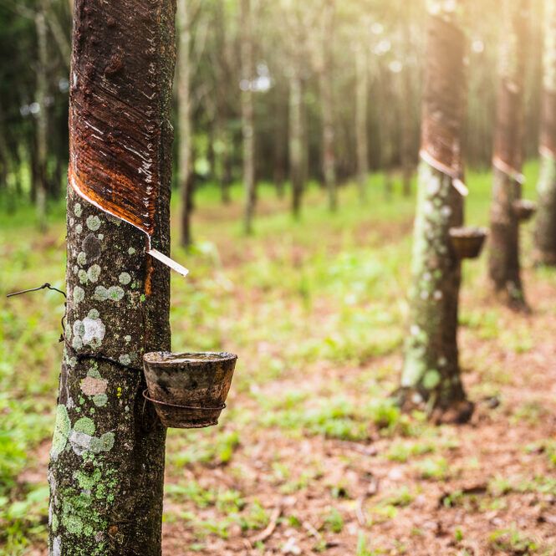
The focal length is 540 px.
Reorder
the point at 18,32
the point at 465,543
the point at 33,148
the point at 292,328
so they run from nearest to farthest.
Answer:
1. the point at 465,543
2. the point at 292,328
3. the point at 18,32
4. the point at 33,148

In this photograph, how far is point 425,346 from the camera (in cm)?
477

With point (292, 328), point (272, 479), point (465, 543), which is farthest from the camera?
point (292, 328)

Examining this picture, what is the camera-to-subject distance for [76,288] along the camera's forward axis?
6.29 feet

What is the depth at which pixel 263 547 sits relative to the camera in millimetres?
3176

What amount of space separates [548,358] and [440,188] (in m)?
2.82

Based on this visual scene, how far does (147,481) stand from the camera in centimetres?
201

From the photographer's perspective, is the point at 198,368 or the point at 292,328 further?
the point at 292,328

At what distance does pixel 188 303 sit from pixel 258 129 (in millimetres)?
28277

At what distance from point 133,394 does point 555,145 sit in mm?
9543

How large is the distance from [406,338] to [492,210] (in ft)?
12.7

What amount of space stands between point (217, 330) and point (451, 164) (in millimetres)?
3951

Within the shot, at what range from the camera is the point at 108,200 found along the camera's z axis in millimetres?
1898

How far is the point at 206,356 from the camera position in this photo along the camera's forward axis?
6.57 feet

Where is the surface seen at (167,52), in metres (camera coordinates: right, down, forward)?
(-0.40, -0.83, 1.98)

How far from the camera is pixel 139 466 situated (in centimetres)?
197

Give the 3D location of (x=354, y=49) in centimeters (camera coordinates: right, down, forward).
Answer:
(411, -1220, 2886)

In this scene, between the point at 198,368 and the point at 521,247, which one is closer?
the point at 198,368

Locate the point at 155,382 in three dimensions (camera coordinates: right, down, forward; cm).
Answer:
(-41, 35, 179)

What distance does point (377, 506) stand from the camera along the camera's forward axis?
3.59 meters

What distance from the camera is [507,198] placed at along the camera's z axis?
7609 millimetres

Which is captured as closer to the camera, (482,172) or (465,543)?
(465,543)

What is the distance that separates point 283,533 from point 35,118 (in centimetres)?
2334
